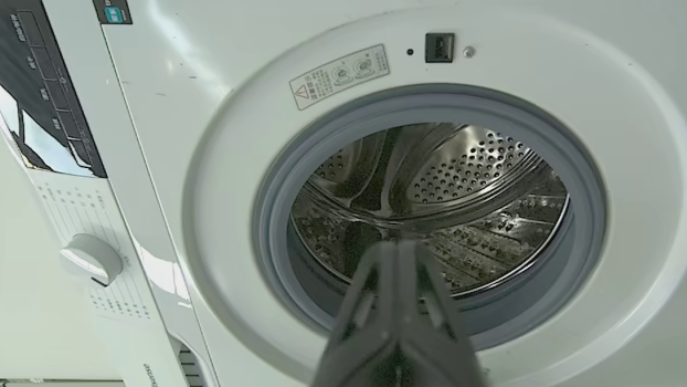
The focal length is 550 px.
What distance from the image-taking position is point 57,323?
60.81 inches

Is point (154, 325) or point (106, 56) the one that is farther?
point (154, 325)

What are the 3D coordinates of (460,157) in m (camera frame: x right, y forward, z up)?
(0.189, 0.890, 0.059)

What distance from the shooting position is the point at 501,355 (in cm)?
61.9

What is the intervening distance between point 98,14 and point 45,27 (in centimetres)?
4.4

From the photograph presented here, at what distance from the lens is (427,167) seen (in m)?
0.912

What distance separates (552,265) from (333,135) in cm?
27.5

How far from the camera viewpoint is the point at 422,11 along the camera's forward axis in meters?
0.398

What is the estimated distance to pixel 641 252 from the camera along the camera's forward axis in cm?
51.4

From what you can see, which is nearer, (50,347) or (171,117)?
(171,117)

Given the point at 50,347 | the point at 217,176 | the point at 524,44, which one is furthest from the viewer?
the point at 50,347

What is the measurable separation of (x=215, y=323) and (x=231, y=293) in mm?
39

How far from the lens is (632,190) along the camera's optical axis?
18.70 inches

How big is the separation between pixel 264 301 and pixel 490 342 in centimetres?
26.0

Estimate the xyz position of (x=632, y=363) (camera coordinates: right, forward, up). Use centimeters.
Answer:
(32.8, 58.5, -19.3)

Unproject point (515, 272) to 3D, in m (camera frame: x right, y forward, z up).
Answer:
(0.196, 0.609, -0.090)

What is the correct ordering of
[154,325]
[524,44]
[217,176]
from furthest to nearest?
[154,325]
[217,176]
[524,44]

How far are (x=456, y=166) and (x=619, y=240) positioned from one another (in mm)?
405

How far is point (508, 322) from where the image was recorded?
59.7cm

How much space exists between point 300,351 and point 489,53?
39.7 cm

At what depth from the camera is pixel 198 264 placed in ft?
1.793

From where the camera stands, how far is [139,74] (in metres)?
0.428

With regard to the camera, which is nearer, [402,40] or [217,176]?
[402,40]
